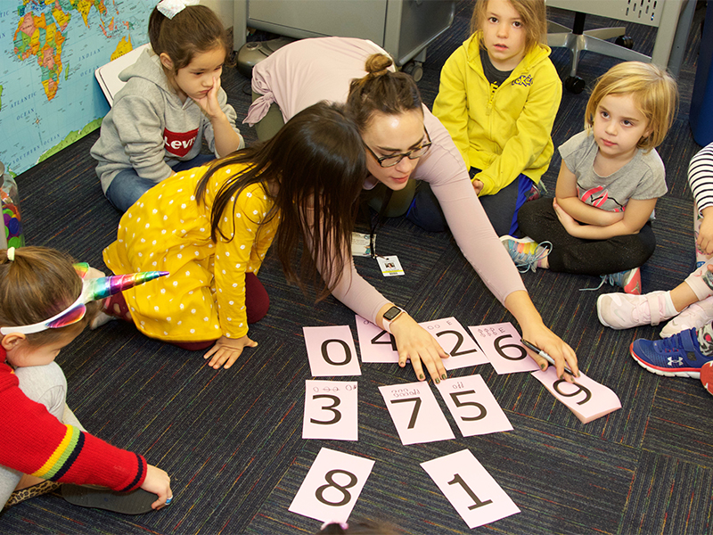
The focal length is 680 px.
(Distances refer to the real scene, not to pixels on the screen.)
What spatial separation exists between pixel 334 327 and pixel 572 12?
332 cm

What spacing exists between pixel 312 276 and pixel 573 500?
0.94 metres

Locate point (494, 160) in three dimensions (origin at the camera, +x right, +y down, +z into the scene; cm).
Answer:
(49, -38, 241)

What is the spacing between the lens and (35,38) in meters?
2.44

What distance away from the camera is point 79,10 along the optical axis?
8.60ft

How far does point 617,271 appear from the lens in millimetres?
2197

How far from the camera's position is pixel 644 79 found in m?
1.97

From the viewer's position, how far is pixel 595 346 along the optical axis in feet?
6.53

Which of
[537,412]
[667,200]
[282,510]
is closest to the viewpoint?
[282,510]

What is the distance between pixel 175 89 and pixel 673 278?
69.5 inches

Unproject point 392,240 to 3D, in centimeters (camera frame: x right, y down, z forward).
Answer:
(13, -10, 240)

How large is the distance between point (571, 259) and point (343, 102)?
3.05 feet

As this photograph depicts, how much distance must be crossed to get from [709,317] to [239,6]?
2.63 metres

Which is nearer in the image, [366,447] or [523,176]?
[366,447]

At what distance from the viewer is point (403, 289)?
217cm

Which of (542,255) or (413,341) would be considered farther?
(542,255)

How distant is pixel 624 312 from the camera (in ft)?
6.62

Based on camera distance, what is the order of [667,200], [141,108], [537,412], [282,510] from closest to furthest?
[282,510], [537,412], [141,108], [667,200]

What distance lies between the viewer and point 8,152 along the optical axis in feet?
8.12

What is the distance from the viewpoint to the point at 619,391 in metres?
1.84

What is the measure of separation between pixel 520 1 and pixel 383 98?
2.70 ft

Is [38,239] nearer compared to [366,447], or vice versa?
[366,447]

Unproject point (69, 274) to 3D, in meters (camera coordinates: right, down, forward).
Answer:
(-0.54, 0.01, 1.30)
